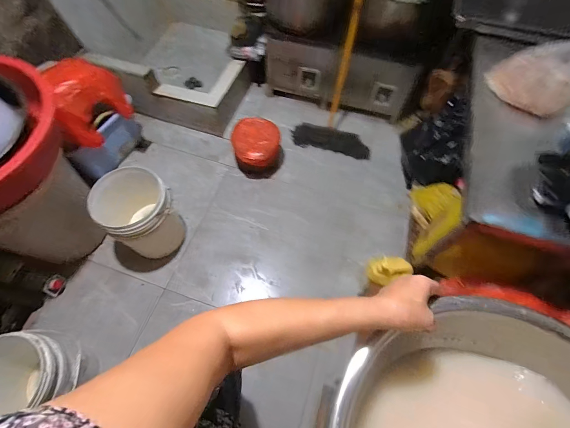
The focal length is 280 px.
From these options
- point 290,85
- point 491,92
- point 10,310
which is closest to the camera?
point 491,92

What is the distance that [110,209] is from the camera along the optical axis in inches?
52.35

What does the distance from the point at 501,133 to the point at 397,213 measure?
0.79m

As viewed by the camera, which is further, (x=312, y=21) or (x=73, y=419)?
(x=312, y=21)

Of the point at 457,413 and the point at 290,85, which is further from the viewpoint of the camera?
the point at 290,85

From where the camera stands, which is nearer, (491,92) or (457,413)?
(457,413)

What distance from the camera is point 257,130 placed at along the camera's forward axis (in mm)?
1756

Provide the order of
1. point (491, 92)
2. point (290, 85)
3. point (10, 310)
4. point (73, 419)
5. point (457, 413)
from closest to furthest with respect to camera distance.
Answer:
1. point (73, 419)
2. point (457, 413)
3. point (491, 92)
4. point (10, 310)
5. point (290, 85)

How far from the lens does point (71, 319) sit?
144.8 centimetres

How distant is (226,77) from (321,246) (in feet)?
4.67

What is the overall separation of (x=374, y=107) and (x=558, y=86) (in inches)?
42.06

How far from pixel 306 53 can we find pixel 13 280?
2.23 meters

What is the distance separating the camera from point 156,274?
1.50 m

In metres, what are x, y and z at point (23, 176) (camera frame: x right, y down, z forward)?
(-0.937, -0.133, 1.001)

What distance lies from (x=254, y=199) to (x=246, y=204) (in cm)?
6.0

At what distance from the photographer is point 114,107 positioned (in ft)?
5.68

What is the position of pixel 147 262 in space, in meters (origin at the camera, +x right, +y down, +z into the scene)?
(-0.882, 0.310, 1.787)

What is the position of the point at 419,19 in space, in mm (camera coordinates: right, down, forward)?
(795, -1144, 1646)

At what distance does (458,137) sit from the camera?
139.0 cm

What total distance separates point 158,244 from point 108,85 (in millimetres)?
1004

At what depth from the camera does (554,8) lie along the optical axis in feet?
4.64

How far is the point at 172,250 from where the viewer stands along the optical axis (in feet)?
5.46

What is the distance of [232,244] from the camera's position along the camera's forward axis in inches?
62.30
